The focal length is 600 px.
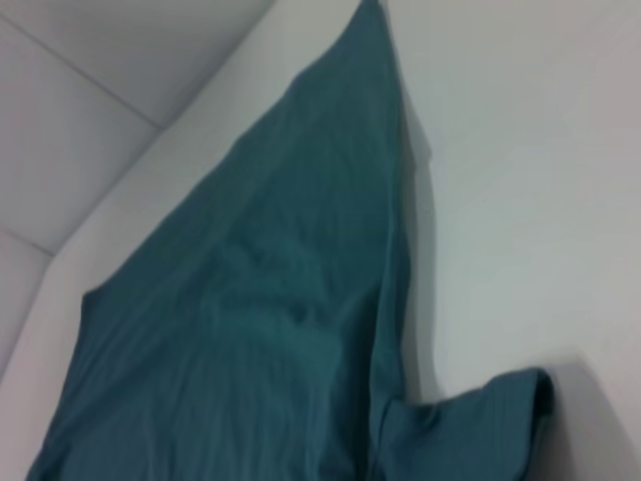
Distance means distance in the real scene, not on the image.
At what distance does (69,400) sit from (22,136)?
53.4cm

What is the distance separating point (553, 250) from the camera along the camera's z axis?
26.7cm

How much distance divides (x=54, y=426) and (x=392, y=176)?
48.4 centimetres

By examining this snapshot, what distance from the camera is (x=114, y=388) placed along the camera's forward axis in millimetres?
581

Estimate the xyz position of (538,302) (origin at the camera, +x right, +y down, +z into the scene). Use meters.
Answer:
(0.090, 0.025, 0.259)

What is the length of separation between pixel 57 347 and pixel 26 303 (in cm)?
34.0

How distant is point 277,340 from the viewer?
1.302 feet

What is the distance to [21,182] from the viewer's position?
3.539 feet

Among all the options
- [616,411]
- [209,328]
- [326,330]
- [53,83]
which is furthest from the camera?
[53,83]

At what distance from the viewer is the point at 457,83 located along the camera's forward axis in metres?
0.394

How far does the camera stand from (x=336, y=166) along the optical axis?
46.1 cm

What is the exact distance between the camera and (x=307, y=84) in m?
0.590

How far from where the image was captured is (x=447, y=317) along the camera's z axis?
0.966 feet

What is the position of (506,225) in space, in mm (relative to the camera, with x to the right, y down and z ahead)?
(87, -8, 296)

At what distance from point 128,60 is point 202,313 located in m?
0.556

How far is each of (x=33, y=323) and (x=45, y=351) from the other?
7.23 inches

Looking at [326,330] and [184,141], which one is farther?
[184,141]

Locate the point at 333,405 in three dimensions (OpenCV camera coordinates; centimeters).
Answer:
(0.3, 8.5, 31.8)

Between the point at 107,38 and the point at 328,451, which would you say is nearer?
the point at 328,451

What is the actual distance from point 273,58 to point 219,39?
197mm

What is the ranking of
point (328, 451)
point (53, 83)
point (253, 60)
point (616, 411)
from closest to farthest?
point (616, 411), point (328, 451), point (253, 60), point (53, 83)

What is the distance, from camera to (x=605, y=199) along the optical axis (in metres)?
0.259
